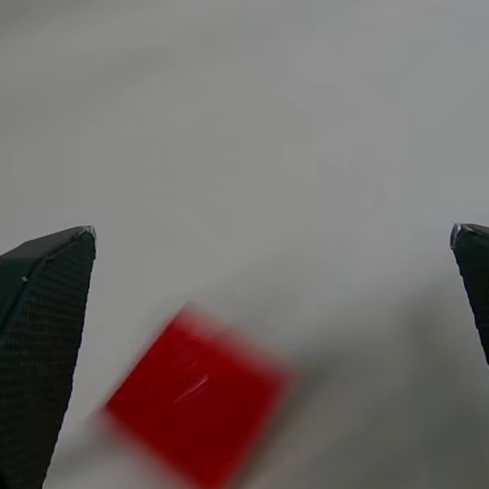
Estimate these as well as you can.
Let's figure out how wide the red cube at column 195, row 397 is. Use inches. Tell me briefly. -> roughly 1.0 inches
